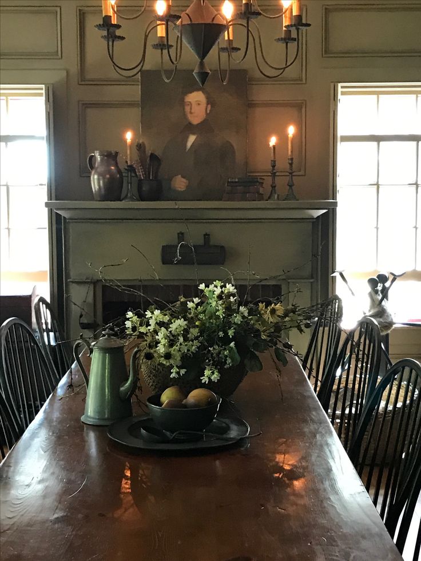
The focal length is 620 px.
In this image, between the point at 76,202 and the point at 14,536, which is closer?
the point at 14,536

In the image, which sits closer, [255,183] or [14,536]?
[14,536]

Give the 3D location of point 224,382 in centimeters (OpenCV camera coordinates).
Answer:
(4, 31, 188)

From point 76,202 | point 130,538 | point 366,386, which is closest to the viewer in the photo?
point 130,538

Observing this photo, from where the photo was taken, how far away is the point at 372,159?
4.42m

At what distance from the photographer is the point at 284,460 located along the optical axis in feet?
4.86

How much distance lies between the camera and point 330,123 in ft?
13.6

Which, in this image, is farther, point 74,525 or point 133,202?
point 133,202

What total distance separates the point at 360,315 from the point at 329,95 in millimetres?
1532

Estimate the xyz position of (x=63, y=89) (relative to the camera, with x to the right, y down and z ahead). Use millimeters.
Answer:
(-991, -1285, 4145)

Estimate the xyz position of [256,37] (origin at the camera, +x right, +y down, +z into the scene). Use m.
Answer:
(0.31, -1.62, 4.11)

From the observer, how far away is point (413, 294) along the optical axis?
4.45m

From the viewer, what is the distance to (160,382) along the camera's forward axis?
1861 millimetres

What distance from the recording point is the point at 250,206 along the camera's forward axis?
387 cm

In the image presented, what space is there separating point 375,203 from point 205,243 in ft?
4.35

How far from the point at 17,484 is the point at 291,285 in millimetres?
2947

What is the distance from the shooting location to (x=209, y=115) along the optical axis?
4.13 metres

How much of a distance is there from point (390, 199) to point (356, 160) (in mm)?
371

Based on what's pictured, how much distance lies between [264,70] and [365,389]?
101 inches

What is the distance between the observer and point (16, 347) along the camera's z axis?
2.14m

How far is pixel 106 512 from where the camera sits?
1199 millimetres

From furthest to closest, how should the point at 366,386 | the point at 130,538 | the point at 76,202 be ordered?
the point at 76,202 → the point at 366,386 → the point at 130,538

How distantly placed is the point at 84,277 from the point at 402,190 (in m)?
2.33
